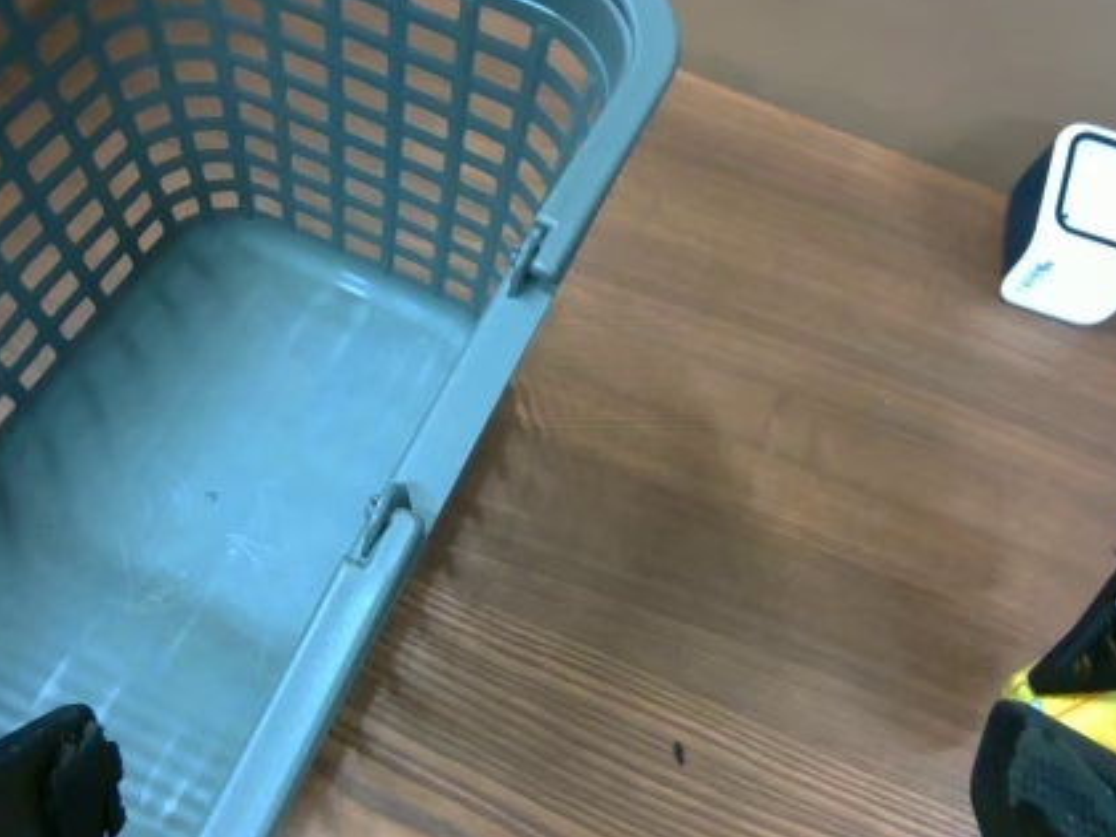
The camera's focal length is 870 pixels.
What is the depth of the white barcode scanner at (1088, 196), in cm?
63.9
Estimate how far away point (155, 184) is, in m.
0.51
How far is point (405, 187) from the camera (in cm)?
48.9
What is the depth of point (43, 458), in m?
0.47
